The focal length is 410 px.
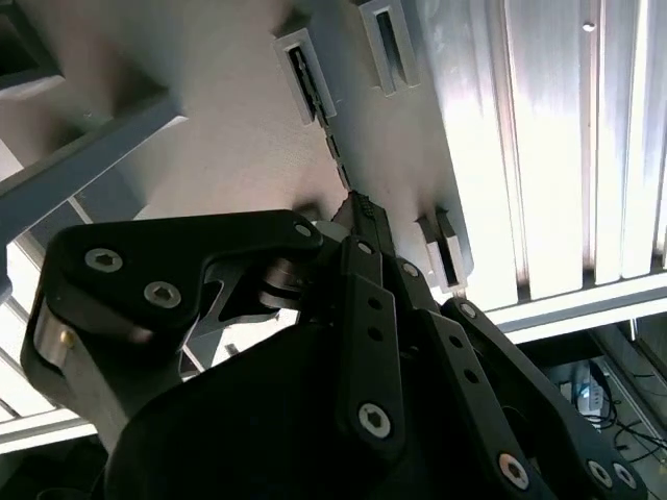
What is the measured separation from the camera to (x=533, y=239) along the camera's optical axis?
0.238 meters

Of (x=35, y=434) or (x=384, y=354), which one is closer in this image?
(x=384, y=354)

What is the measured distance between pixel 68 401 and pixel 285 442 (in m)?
0.052

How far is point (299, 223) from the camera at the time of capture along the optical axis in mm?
120

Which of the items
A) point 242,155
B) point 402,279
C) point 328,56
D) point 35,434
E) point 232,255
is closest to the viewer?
point 232,255

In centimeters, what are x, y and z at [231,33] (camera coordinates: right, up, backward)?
(-4.4, 9.2, -17.8)

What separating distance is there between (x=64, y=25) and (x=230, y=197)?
0.337 feet

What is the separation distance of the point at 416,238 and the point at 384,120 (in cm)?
6.9

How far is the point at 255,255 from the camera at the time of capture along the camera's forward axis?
0.335 ft

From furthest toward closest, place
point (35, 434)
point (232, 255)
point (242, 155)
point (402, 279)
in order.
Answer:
point (35, 434) > point (242, 155) > point (402, 279) > point (232, 255)

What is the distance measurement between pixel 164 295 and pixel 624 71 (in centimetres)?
22.1

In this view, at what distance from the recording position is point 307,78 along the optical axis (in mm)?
163

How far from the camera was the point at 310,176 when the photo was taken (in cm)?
21.2

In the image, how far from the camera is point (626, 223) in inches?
9.14

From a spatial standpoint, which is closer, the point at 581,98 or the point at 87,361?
the point at 87,361

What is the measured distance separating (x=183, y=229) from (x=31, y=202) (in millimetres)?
43

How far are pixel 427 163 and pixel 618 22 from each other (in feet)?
0.328

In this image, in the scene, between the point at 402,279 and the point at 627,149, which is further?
the point at 627,149

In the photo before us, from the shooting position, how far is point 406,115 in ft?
0.644

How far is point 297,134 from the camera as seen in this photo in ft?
0.660

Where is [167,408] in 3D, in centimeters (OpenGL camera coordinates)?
(-2.5, -2.4, -6.1)

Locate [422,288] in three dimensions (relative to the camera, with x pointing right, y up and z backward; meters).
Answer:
(0.026, -0.012, -0.121)

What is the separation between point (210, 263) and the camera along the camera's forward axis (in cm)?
9.0
